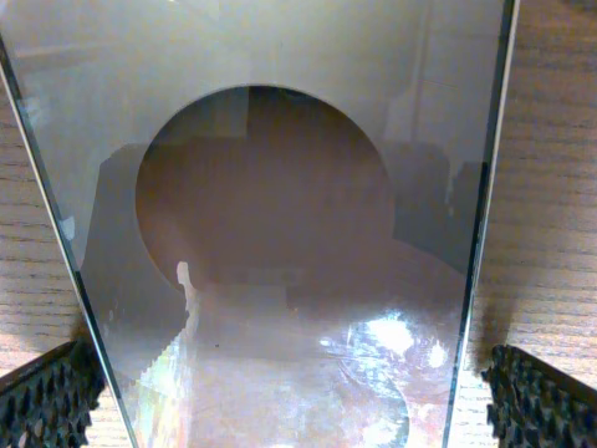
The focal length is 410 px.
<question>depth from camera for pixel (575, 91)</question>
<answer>around 2.8 in</answer>
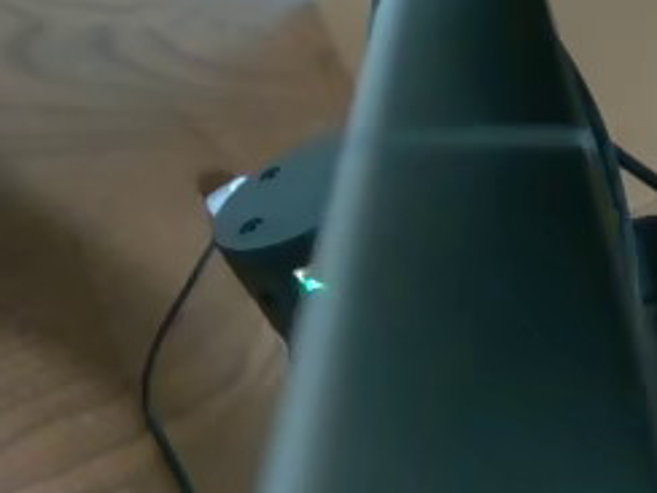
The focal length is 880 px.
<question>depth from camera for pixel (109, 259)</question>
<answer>around 22.4 in</answer>
